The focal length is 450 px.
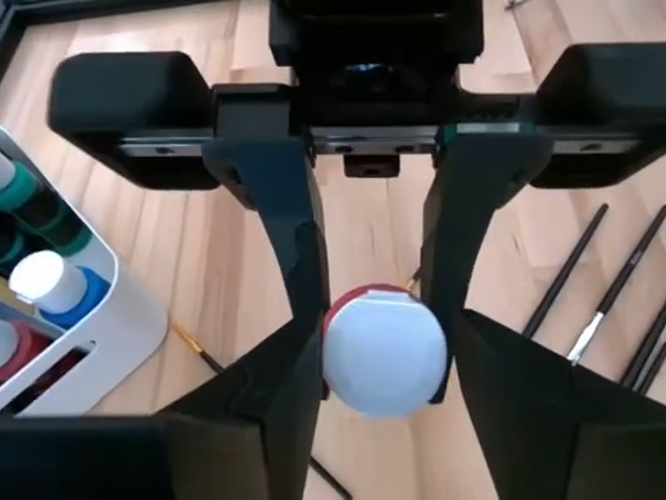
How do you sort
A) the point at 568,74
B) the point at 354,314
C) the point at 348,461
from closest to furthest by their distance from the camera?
the point at 354,314 < the point at 568,74 < the point at 348,461

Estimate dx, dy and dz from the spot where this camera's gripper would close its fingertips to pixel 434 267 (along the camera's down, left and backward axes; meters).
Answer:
(-0.015, -0.015, -0.018)

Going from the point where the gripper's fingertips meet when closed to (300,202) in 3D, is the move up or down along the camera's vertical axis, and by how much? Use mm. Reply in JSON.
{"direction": "up", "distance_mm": 34}

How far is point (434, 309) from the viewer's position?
0.127m

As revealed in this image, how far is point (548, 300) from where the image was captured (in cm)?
28.5

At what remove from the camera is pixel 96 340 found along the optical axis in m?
0.253

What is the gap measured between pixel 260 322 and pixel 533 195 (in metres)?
0.219

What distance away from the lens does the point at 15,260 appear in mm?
316

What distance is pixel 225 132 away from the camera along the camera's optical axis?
12.9 cm

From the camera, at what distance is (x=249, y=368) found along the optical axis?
0.244 feet

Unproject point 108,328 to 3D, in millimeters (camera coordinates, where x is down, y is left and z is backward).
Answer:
(44, 125, -254)

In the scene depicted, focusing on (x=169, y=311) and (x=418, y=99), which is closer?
(x=418, y=99)

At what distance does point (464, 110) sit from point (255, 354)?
96 mm

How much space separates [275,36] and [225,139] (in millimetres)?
32

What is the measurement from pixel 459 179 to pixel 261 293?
0.721 feet

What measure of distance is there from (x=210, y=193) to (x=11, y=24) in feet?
1.161

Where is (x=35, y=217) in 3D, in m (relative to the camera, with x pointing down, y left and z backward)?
(-0.022, 0.199, -0.307)

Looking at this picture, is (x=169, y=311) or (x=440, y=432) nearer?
(x=440, y=432)

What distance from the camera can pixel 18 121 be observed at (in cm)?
44.6

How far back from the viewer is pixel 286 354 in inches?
3.15

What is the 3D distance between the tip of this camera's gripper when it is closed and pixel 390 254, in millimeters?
214

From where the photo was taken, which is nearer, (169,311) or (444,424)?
(444,424)

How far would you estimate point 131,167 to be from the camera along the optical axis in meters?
0.161

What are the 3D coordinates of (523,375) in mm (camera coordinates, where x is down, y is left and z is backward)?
(20, -30, -70)

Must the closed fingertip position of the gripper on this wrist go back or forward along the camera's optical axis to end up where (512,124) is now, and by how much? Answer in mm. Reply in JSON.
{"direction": "forward", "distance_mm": 19}

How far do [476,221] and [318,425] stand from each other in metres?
0.191

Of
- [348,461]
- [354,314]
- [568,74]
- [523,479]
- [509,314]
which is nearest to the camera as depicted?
[523,479]
